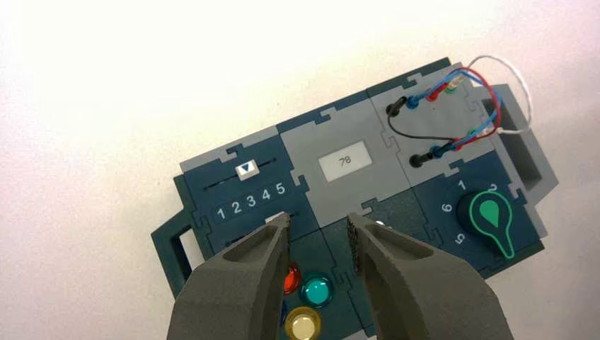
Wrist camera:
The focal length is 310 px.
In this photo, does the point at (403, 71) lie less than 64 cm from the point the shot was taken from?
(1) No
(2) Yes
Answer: 2
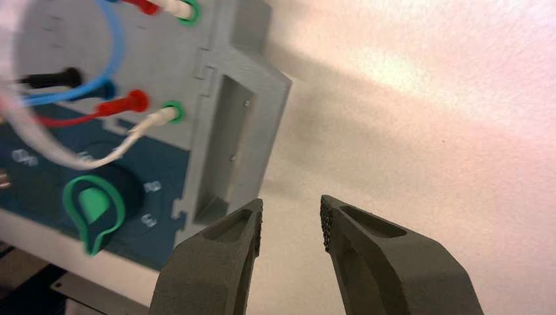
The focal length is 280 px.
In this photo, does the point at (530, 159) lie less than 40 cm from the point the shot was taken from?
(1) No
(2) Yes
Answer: 2
